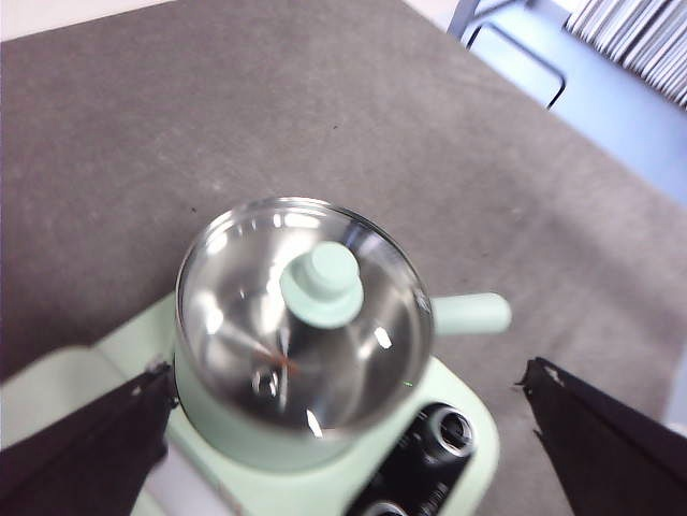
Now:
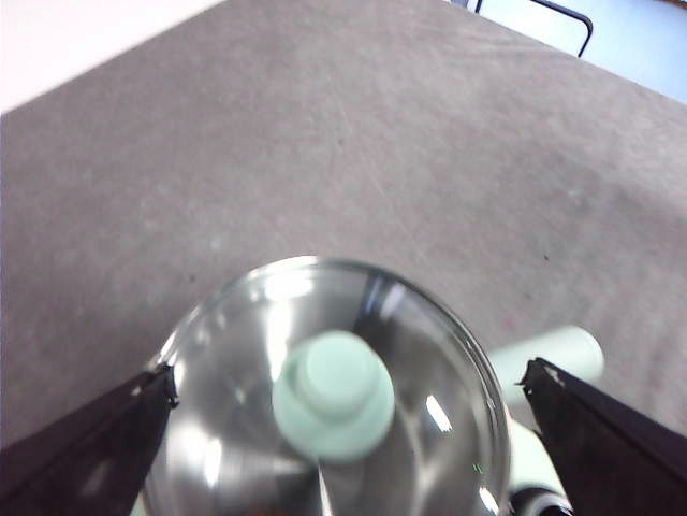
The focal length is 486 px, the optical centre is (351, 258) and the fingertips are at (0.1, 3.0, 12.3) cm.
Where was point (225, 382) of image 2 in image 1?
[233, 278]
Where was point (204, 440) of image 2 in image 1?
[213, 307]
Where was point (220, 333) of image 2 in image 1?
[238, 239]
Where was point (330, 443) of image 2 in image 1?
[315, 313]
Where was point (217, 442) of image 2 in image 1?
[221, 312]
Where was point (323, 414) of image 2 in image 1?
[316, 291]
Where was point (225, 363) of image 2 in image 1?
[236, 264]
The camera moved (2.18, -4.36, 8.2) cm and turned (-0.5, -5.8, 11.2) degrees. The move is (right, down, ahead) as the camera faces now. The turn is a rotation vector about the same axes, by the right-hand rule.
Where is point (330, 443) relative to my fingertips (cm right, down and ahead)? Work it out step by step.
In image 1: (315, 313)
Lens distortion: small
Without the rotation = (315, 313) rotated by (0.5, 5.8, -11.2) degrees = (375, 310)
Parallax in y = 310 - 443 = -133 px
Pixels from centre = 310 - 258 = 52 px
Depth = (focal length * move down - pixels from centre * move ahead) / parallax = (486 * (-4.36) - 52 * 8.2) / (-133) = (-2118.96 - 426.4) / (-133) = -2545.36 / (-133) = 19.1 cm
Right of the camera = (x - centre x) * depth / focal length = (330 - 351) * 19.1 / 486 = -0.8 cm
Down from the camera = (y - centre y) * depth / focal length = (443 - 258) * 19.1 / 486 = 7.3 cm
Offset = (right, down, depth) - fingertips = (-0.8, 7.3, 19.1) - (0.1, 3.0, 12.3) = (-0.9, 4.3, 6.8) cm
Between the fingers? no
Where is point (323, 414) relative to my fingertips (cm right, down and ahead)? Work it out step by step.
In image 1: (316, 291)
Lens distortion: small
Without the rotation = (316, 291) rotated by (0.5, 5.8, -11.2) degrees = (372, 288)
Parallax in y = 288 - 414 = -126 px
Pixels from centre = 288 - 258 = 30 px
Depth = (focal length * move down - pixels from centre * move ahead) / parallax = (486 * (-4.36) - 30 * 8.2) / (-126) = (-2118.96 - 246) / (-126) = -2364.96 / (-126) = 18.8 cm
Right of the camera = (x - centre x) * depth / focal length = (323 - 351) * 18.8 / 486 = -1.1 cm
Down from the camera = (y - centre y) * depth / focal length = (414 - 258) * 18.8 / 486 = 6.0 cm
Offset = (right, down, depth) - fingertips = (-1.1, 6.0, 18.8) - (0.1, 3.0, 12.3) = (-1.2, 3.0, 6.5) cm
Between the fingers? no
